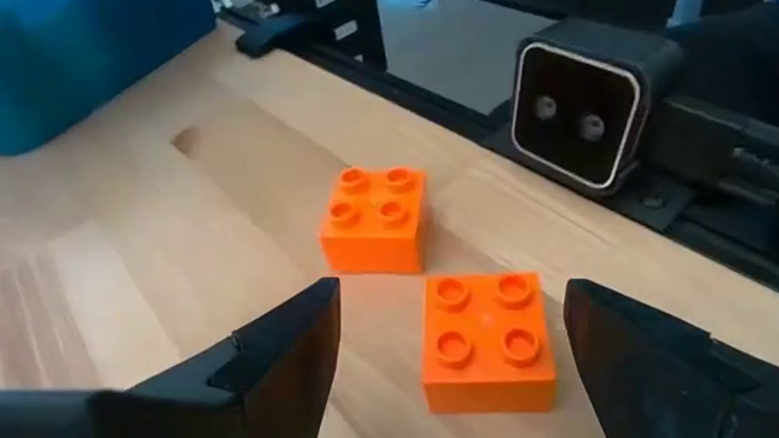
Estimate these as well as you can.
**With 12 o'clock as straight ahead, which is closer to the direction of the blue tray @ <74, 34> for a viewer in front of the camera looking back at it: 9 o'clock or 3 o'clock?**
3 o'clock

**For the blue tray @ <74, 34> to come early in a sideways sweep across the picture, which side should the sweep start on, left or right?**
Left

